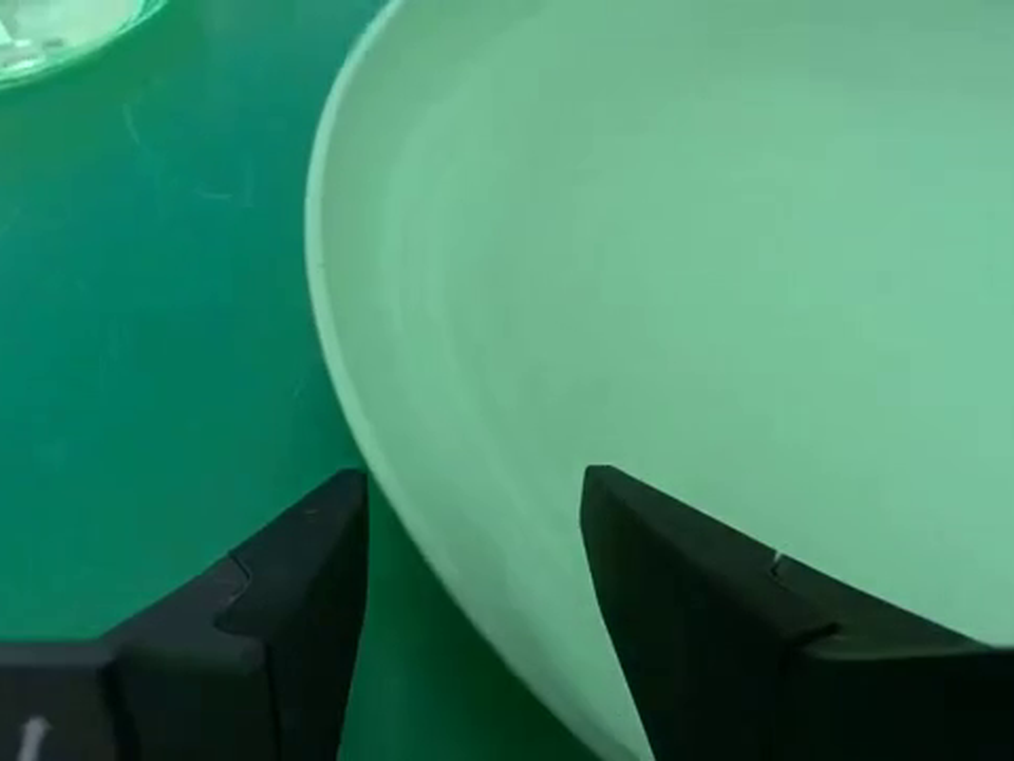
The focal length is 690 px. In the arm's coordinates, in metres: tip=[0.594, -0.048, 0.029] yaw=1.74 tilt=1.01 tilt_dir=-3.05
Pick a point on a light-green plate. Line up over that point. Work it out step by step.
Light-green plate: at (696, 214)
Where the gripper would land: (454, 548)
Error right in the image ≈ 0.062 m
Error up in the image ≈ 0.087 m
Image right, in the arm's axes = (cos(yaw), sin(yaw)) = (cos(1.74), sin(1.74)) = (-0.168, 0.986)
Image up, in the arm's axes = (-sin(yaw), cos(yaw)) = (-0.986, -0.168)
Move = error right * image right + error up * image up = 0.062 * (-0.168, 0.986) + 0.087 * (-0.986, -0.168) = (-0.096, 0.047) m
Target = tip + move = (0.594, -0.048) + (-0.096, 0.047) = (0.498, -0.001) m
Distance to move = sqrt((-0.096)^2 + 0.047^2) = 0.107 m
Lined up to begin with (within 0.02 m)? 0.107 >= 0.02, so no
